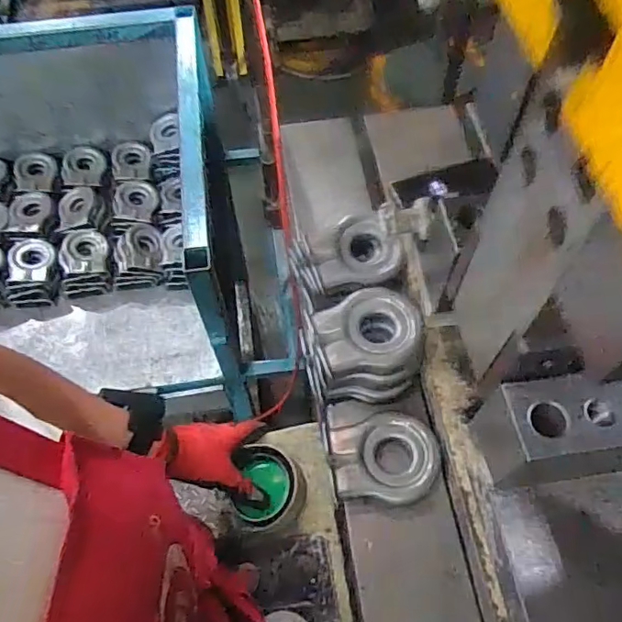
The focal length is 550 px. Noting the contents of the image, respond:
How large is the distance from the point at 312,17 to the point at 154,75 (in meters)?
1.584

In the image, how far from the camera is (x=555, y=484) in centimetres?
47.1

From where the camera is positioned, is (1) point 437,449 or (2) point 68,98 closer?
(1) point 437,449

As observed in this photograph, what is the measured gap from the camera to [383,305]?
61.6 cm

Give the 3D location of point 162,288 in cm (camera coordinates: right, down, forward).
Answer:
(-32.2, -4.9, 120.2)

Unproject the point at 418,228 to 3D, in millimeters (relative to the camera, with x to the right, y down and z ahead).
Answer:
(113, -86, 579)

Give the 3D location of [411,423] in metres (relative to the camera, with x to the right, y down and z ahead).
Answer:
(0.110, 0.123, 0.607)

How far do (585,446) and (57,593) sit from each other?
13.49 inches

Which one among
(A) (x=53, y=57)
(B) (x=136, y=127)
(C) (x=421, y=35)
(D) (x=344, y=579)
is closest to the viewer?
(D) (x=344, y=579)

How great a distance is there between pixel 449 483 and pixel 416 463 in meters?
0.039

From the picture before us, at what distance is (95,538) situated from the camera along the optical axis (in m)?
0.263

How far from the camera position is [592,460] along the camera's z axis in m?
0.481

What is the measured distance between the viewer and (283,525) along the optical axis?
0.604 metres

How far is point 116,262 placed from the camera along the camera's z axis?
1.158 metres

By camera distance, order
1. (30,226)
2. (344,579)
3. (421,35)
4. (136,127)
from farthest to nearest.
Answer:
(421,35) → (136,127) → (30,226) → (344,579)

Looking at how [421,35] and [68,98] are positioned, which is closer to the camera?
[68,98]

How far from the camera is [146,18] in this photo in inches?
40.65

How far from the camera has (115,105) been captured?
1.226 metres

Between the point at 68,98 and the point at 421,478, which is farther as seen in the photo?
the point at 68,98

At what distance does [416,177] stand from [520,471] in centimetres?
46.5

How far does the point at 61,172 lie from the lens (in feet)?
4.102

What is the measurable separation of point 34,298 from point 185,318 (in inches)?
11.97

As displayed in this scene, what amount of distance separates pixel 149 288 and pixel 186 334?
5.19 inches
